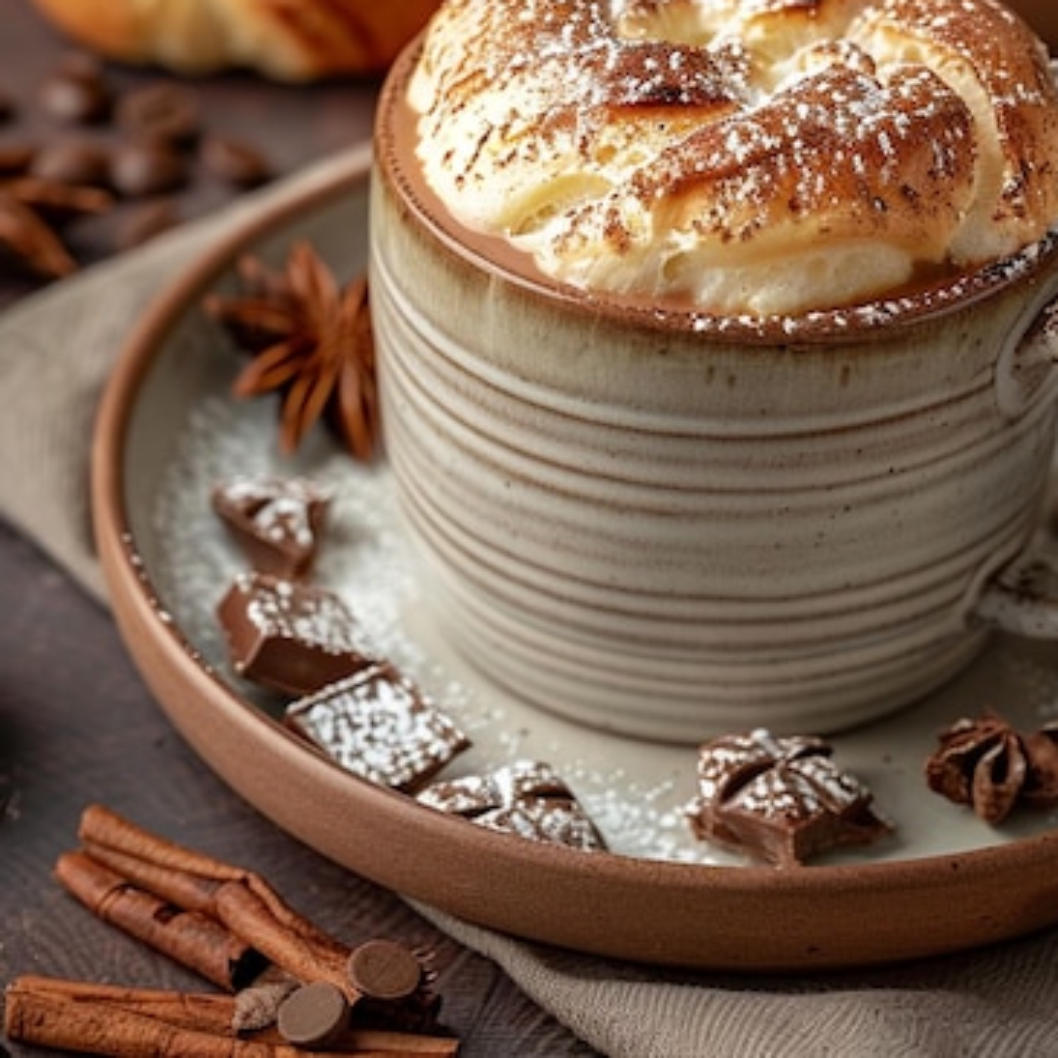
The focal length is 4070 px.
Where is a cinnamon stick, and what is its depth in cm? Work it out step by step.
Position in the image: (184, 868)
Edges: (82, 821), (337, 946)
Apparent size = sqrt((337 - 82)**2 + (946 - 821)**2) = 284 px
True size ~ 3.3 cm
Distance from the camera = focal length * true size / apparent size = 4070 * 3.3 / 284 = 47.3 cm
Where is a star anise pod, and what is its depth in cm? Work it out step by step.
Position in the image: (305, 346)
Edges: (250, 253), (363, 459)
Apparent size = sqrt((363 - 250)**2 + (459 - 253)**2) = 235 px
True size ~ 3.1 cm
Distance from the camera = focal length * true size / apparent size = 4070 * 3.1 / 235 = 53.7 cm
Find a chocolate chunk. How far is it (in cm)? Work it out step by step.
Position in the image: (781, 798)
Edges: (697, 781), (891, 827)
Apparent size = sqrt((891 - 697)**2 + (827 - 781)**2) = 199 px
True size ~ 2.3 cm
Distance from the camera = focal length * true size / apparent size = 4070 * 2.3 / 199 = 47.0 cm
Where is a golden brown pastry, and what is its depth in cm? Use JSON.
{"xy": [737, 114], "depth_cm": 45.5}
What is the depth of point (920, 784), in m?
0.475
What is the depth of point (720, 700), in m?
0.473
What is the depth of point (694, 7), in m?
0.478
